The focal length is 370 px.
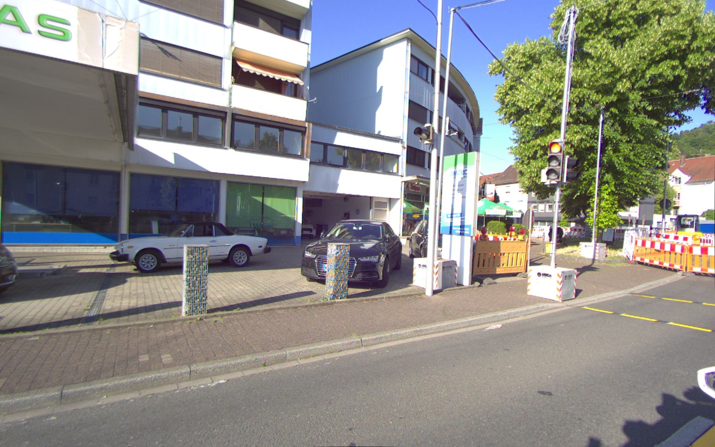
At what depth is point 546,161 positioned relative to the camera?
307 inches

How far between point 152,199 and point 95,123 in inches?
167

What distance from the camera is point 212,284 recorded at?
299 inches

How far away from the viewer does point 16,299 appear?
235 inches

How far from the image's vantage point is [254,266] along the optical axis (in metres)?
10.3

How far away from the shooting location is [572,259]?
14.8m

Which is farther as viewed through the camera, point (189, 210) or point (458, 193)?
point (189, 210)

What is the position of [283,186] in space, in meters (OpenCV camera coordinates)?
(-3.76, -1.89, 17.96)

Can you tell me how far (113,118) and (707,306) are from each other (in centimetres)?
1496

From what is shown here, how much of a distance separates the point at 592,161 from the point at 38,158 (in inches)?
888

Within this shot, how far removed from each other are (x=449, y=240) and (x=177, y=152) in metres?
11.5

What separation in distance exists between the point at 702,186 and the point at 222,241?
3590 inches

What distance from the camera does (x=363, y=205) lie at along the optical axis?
2347 centimetres

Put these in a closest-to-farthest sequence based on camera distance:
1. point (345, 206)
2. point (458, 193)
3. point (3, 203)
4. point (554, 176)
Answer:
point (554, 176) < point (458, 193) < point (3, 203) < point (345, 206)

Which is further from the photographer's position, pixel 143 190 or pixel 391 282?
pixel 143 190

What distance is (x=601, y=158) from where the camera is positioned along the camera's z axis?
16.3m

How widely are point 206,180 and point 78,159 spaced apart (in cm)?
450

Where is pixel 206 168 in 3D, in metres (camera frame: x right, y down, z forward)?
(-6.47, -2.33, 15.48)

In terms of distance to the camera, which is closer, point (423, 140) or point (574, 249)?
point (423, 140)

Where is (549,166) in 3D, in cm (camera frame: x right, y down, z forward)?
(402, -121, 780)

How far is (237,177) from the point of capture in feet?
54.7

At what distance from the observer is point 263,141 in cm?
2242

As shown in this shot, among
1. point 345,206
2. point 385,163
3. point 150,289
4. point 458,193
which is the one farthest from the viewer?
point 345,206
